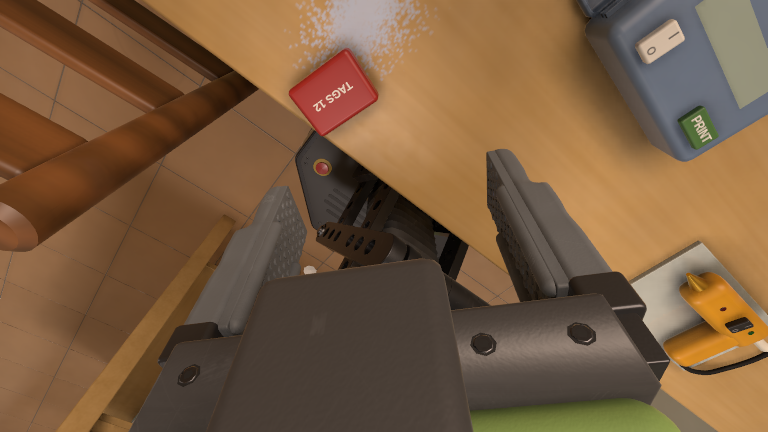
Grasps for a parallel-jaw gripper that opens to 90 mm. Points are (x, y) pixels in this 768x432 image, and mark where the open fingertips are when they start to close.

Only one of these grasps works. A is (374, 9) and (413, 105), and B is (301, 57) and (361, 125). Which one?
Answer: B

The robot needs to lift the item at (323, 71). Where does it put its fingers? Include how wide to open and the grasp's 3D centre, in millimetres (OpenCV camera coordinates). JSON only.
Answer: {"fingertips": [[309, 54], [359, 125]], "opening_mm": 67, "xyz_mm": [-39, -101, 281]}

